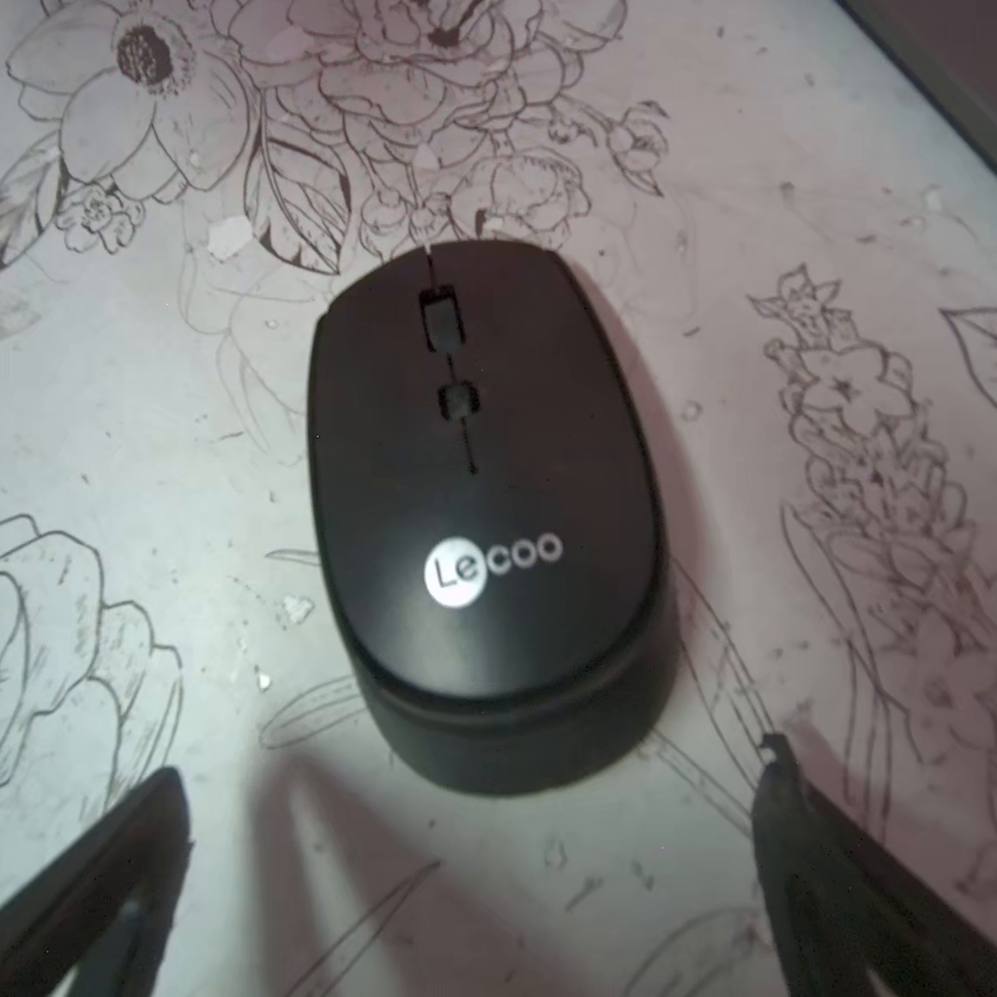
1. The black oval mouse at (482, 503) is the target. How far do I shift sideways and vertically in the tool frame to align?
right 0.2 centimetres and up 4.3 centimetres
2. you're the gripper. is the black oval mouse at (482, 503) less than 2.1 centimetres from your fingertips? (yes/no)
no
